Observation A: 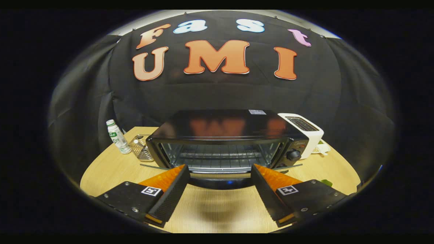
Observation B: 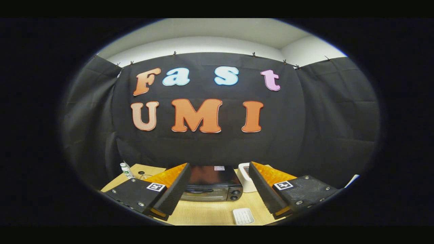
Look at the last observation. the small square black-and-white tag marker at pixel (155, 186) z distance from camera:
2.8 inches
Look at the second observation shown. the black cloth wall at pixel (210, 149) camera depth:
30.5 inches
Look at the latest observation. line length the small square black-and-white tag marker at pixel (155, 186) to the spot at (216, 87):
30.2 inches
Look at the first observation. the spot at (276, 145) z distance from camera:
9.7 inches
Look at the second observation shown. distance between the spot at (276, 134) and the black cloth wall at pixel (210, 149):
21.0 inches
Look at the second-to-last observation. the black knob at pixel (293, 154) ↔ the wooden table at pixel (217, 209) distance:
9.2 inches
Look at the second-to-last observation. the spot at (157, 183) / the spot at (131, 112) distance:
35.5 inches
